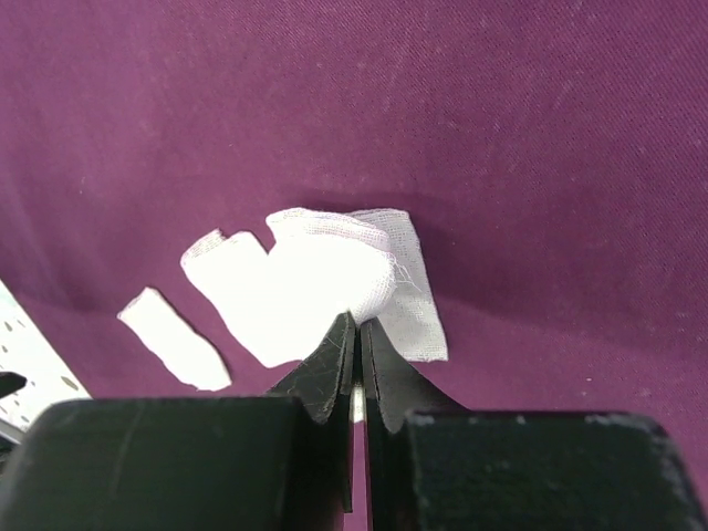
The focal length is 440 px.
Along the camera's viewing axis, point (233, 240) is 181 mm out.
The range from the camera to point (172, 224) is 192 mm.
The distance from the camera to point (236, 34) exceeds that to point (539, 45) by 28 mm.
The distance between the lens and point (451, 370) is 172 mm.
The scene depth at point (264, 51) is 131 mm.
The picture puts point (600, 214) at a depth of 119 mm.
